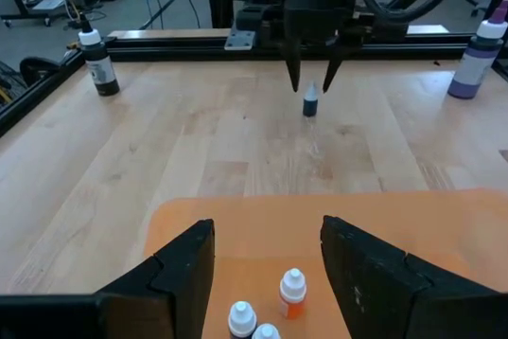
from the fingertips, is the tray at pixel <254, 263> under 24 centimetres away
(Y/N) Answer: Y.
